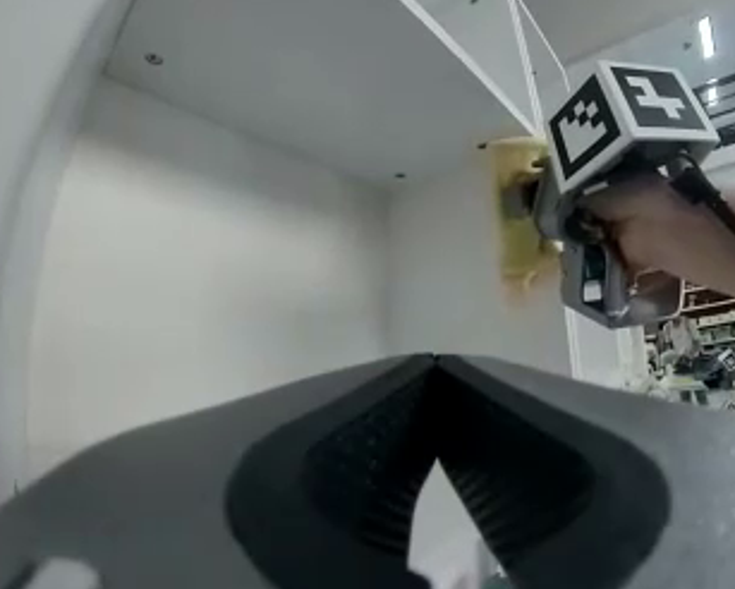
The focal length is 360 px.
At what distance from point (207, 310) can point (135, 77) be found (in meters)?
0.220

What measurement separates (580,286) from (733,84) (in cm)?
486.0

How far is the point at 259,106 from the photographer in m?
0.306

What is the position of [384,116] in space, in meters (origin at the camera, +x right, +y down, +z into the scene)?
(0.013, -0.168, 0.316)

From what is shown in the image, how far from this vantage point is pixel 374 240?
501 mm

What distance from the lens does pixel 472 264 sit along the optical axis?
0.413 metres

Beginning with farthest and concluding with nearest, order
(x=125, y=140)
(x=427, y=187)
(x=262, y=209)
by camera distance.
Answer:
1. (x=427, y=187)
2. (x=262, y=209)
3. (x=125, y=140)

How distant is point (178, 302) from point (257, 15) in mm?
249

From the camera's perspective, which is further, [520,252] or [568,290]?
[520,252]

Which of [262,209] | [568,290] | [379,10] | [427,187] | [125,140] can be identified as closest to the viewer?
[379,10]

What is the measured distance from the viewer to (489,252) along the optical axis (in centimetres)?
39.8

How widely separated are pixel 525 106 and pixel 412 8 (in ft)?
0.788

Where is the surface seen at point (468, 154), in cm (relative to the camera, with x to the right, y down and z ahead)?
(11.7, -16.0, 38.8)

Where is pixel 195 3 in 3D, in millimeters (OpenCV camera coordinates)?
(-125, -181, 182)

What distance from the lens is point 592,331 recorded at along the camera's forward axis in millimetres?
561

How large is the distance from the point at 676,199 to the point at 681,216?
1.0 cm

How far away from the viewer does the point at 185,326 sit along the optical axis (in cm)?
33.0

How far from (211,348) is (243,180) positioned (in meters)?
0.169

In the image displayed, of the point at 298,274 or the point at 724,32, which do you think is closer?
the point at 298,274

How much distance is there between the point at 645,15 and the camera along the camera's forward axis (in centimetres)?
268.8

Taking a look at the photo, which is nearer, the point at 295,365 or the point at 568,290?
the point at 568,290

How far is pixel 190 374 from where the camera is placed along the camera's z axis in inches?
13.04

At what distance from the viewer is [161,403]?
31.1 centimetres
